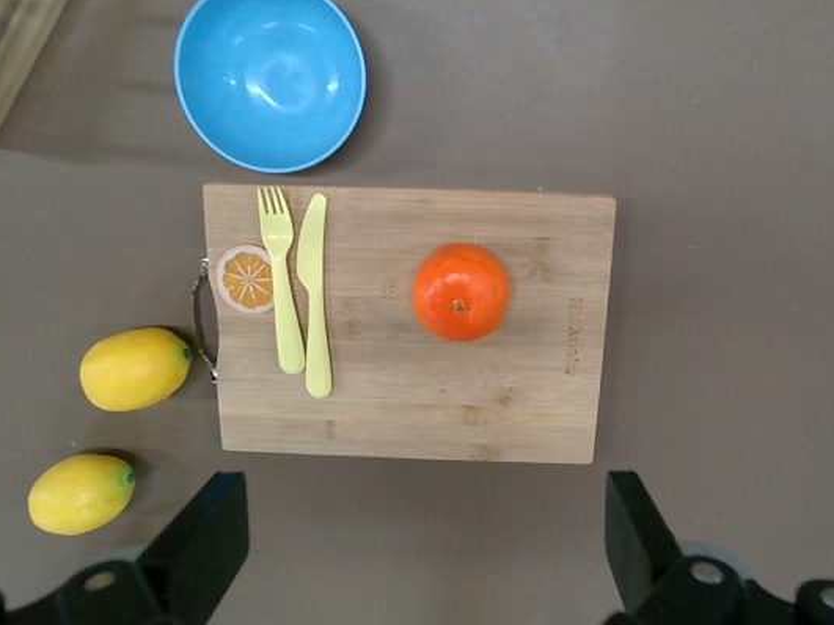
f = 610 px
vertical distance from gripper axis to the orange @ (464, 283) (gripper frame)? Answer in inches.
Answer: Up 0.7 inches
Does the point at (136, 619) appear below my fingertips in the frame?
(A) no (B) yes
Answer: B
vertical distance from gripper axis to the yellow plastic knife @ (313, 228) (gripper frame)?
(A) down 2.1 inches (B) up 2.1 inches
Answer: B
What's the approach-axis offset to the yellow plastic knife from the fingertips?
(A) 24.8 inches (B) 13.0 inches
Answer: B
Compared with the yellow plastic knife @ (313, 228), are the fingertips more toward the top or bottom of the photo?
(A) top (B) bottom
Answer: B
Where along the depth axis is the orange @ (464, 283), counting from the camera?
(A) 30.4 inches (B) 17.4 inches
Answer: B
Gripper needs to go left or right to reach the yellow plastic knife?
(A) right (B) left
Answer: B
